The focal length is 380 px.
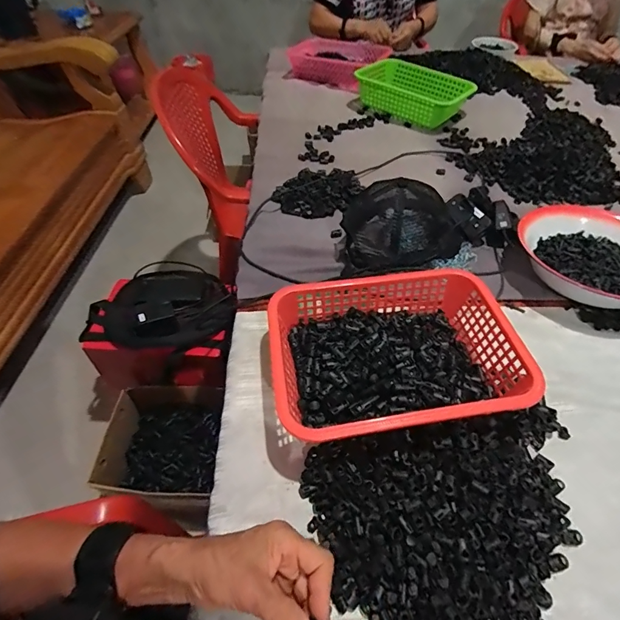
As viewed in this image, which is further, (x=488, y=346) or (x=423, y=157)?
(x=423, y=157)

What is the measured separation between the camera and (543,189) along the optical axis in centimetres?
81.3

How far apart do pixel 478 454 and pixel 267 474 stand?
0.772ft

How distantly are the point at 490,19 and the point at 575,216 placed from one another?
2.00m

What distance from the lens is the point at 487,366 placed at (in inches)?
19.87

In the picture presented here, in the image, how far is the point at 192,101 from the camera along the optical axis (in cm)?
92.5

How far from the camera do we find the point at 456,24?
2066 mm

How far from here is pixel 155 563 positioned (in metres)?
0.29

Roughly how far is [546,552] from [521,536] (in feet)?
0.12

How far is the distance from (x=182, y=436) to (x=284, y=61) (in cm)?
113.1

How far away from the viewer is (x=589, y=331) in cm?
58.2

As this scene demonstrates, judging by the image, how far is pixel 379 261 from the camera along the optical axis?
617 mm

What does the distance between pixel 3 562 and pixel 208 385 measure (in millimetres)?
574

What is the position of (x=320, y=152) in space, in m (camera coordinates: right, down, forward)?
(0.025, -0.377, 0.917)

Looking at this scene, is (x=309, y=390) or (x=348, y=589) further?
(x=309, y=390)

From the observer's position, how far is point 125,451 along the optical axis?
85.9cm

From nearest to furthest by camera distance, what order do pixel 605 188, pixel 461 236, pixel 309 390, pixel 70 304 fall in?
pixel 309 390, pixel 461 236, pixel 605 188, pixel 70 304

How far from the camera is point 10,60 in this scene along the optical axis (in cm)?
114.9

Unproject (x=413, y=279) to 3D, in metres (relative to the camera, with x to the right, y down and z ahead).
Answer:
(0.147, -0.043, 0.547)

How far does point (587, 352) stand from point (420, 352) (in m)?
0.26

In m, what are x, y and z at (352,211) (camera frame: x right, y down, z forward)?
(0.070, -0.161, 0.627)

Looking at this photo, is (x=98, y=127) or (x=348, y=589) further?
(x=98, y=127)

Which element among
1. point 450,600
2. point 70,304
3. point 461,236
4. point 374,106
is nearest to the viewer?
point 450,600
